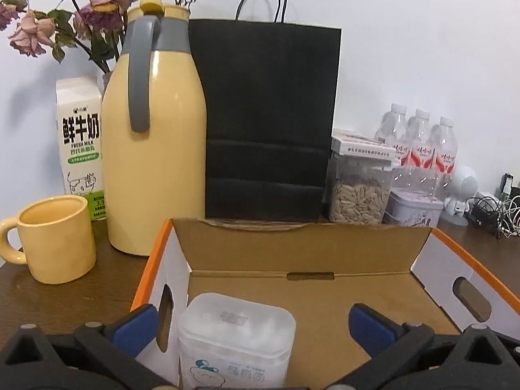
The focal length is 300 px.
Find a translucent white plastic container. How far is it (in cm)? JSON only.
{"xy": [236, 339], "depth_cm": 15.1}
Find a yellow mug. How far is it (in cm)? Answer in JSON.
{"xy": [51, 241], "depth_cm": 26.8}
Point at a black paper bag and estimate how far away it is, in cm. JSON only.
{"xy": [266, 120], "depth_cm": 43.9}
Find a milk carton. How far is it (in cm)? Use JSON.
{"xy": [81, 144], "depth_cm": 38.0}
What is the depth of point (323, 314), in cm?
29.1
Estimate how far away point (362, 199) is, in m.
0.477
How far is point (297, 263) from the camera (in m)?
0.342
